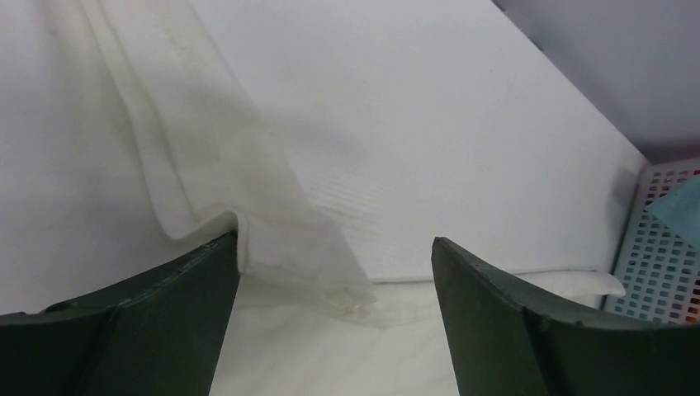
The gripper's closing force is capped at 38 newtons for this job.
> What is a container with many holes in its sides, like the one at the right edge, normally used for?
Holding or storing things
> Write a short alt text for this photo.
Two dark gripper fingers reach over folded white fabric, with part of a perforated basket at the right.
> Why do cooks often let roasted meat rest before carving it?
Resting helps the meat keep more of its juices when it is cut.
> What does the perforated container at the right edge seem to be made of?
It seems to be made of plastic.
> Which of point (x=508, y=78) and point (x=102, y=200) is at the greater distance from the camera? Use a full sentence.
Between point (x=508, y=78) and point (x=102, y=200), the more distant from the lens is point (x=508, y=78).
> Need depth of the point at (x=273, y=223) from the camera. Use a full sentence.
Judging by eye, the point at (x=273, y=223) is 0.17 m from the camera.
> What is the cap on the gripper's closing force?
38 newtons
